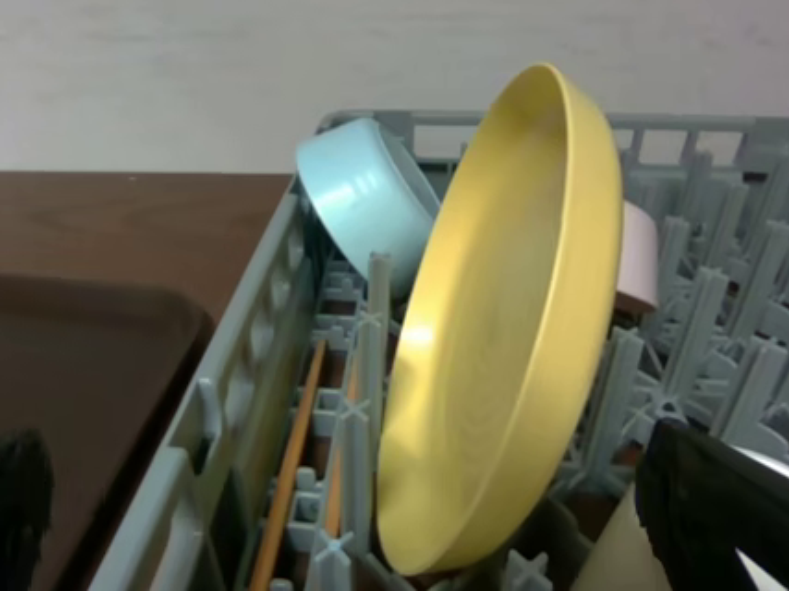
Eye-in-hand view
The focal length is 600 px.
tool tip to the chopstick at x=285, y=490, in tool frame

left 2.3 cm / down 13.6 cm / forward 12.8 cm

